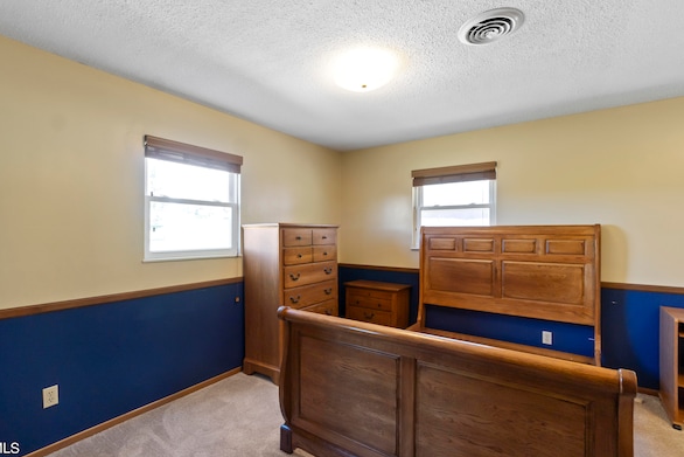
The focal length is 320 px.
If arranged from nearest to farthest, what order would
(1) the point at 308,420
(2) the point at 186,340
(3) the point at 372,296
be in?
(1) the point at 308,420
(2) the point at 186,340
(3) the point at 372,296

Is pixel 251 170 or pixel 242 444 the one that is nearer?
pixel 242 444

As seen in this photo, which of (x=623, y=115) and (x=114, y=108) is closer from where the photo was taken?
(x=114, y=108)

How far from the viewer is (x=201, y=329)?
9.34 ft

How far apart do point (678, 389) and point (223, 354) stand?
12.1ft

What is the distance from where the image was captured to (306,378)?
6.57 feet

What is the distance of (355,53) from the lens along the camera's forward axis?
198cm

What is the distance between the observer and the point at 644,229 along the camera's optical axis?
287cm

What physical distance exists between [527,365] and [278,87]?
2.34 meters

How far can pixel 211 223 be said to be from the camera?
9.83ft

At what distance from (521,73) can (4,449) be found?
3983mm

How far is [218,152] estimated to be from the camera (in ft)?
9.67

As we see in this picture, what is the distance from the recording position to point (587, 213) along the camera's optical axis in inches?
121

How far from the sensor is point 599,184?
9.94 ft

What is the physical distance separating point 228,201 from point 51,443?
209 cm

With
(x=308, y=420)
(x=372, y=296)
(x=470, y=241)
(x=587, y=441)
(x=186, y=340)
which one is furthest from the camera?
(x=372, y=296)

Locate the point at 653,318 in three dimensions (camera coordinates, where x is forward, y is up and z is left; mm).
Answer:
(2826, -749, -2601)

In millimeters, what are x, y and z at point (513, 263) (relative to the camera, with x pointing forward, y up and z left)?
(3047, -318, -1567)

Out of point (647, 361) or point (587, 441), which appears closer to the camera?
point (587, 441)

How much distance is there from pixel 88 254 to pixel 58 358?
667 millimetres

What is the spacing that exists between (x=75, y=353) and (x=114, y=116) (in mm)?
1647

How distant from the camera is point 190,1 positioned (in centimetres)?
153

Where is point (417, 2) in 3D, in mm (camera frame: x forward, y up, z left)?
(1560, 1092, -363)
